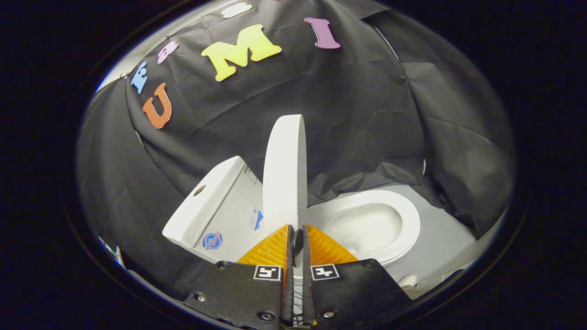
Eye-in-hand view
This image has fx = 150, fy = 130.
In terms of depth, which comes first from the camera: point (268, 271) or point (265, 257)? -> point (268, 271)
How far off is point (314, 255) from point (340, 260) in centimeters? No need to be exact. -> 2
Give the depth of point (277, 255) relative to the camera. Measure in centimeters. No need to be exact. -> 9
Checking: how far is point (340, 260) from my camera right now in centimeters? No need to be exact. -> 8
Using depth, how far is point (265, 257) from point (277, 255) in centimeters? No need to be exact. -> 1
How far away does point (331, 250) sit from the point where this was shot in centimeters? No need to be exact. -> 9
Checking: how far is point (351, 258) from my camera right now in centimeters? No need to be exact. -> 8
